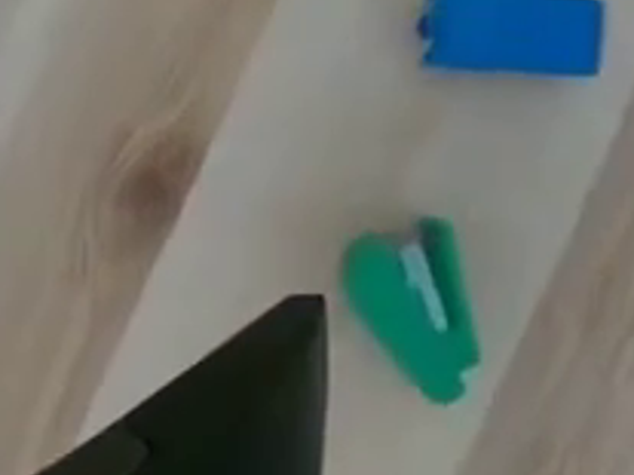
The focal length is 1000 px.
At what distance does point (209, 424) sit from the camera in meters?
0.075

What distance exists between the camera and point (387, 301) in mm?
216

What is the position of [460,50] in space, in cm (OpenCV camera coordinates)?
(3.1, -4.0, 20.6)

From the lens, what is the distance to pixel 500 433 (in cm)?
24.4

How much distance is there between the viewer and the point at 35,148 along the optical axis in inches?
8.24

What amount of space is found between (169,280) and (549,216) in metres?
0.090

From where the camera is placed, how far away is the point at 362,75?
219 mm

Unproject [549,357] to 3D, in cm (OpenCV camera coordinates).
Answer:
(5.8, 2.9, 24.2)

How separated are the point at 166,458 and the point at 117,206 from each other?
0.150m

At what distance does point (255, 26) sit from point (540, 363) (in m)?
0.106

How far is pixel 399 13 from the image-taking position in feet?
0.716

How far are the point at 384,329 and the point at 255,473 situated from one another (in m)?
0.143

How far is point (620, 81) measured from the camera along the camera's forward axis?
23.2 cm

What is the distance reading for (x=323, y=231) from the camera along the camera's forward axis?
225mm

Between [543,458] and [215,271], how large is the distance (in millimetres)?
95

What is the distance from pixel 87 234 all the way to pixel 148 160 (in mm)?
20

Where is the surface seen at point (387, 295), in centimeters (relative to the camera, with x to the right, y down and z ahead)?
(1.6, 1.2, 21.6)

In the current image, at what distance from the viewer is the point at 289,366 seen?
0.086 metres
